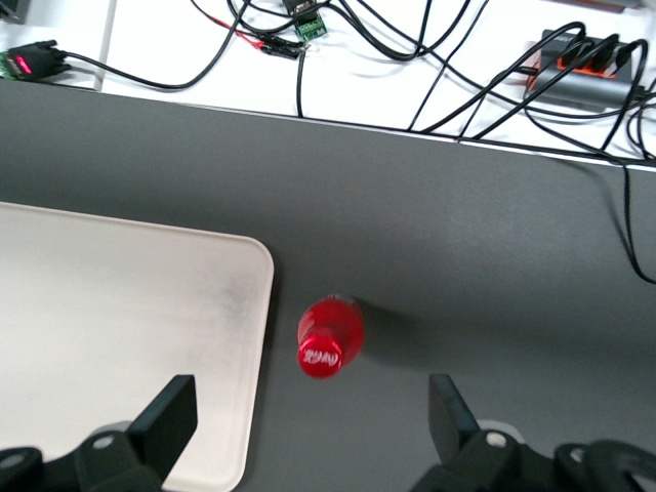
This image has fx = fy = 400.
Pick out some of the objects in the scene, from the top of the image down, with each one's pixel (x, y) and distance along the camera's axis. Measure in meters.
- green circuit board: [306, 32], 0.434 m
- white plastic tray: [97, 315], 0.422 m
- red bottle: [330, 334], 0.237 m

